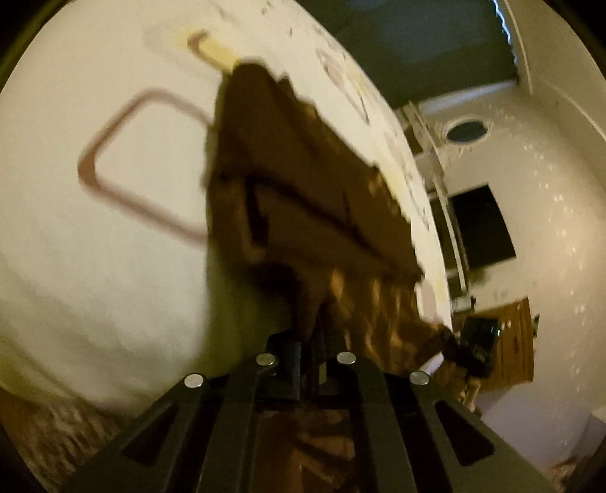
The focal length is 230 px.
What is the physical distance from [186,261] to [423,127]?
2.943 meters

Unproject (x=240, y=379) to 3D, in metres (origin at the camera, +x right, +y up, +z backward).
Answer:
(-0.022, -0.042, -0.068)

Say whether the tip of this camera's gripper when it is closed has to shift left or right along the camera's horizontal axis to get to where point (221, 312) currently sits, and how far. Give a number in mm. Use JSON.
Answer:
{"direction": "left", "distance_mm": 47}

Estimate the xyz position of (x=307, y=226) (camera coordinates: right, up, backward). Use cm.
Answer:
(0.2, 2.2, -17.9)

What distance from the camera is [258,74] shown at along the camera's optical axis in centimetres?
16.5

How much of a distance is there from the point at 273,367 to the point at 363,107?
2.497 feet

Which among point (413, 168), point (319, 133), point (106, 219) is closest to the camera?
point (106, 219)

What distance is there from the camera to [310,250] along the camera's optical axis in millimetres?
174

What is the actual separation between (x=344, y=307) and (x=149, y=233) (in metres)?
0.167

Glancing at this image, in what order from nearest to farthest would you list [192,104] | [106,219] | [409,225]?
[106,219], [192,104], [409,225]

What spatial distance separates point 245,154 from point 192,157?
0.119ft

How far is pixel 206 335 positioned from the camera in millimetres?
114

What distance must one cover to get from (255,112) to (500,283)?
2307mm

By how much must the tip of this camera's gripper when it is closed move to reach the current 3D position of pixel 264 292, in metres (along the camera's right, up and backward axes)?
(-0.026, 0.010, -0.023)

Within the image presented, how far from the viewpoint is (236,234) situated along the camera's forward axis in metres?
0.133

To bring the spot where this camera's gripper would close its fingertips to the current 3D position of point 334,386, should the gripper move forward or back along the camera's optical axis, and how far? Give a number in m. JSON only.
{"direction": "back", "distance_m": 0.057}

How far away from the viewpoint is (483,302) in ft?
5.262

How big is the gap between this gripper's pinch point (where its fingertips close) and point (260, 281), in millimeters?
39

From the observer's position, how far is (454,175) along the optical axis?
2147 mm

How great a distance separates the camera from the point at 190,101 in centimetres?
13.5

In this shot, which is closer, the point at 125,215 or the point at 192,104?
the point at 125,215

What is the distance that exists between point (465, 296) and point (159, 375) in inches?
82.66

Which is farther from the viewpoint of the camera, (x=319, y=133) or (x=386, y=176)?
(x=386, y=176)

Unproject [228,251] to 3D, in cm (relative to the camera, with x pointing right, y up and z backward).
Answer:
(-4.6, 0.2, -13.5)

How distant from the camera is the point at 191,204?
4.89 inches

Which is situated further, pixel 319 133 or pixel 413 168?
pixel 413 168

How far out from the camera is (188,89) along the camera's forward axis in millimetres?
135
